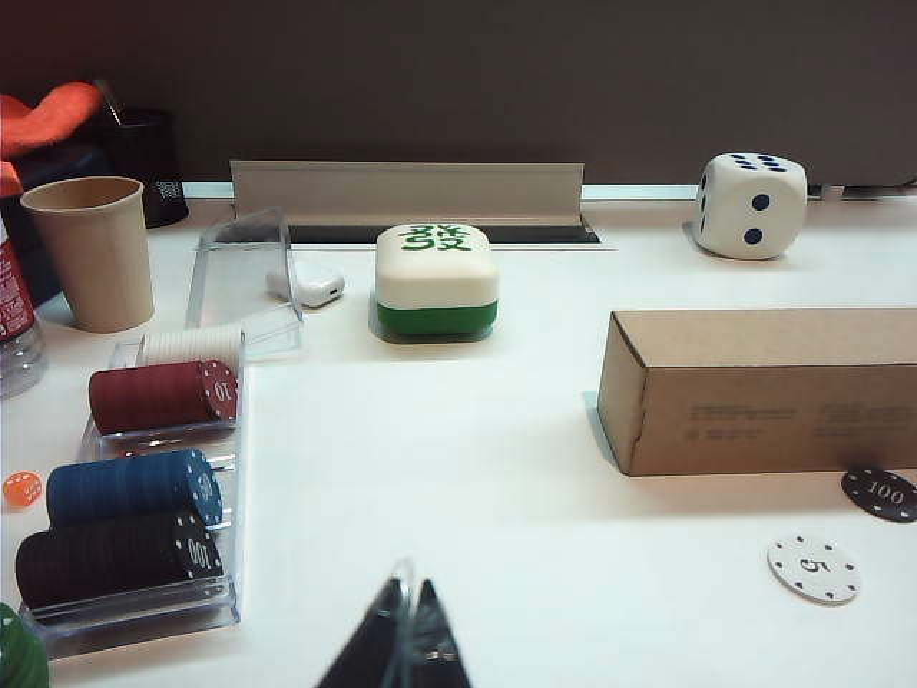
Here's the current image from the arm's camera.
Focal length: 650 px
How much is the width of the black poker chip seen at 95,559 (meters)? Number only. 0.027
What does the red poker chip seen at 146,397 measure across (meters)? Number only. 0.033
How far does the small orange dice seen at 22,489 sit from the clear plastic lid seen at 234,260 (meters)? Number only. 0.299
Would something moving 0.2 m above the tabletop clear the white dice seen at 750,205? yes
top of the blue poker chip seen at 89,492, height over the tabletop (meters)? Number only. 0.045
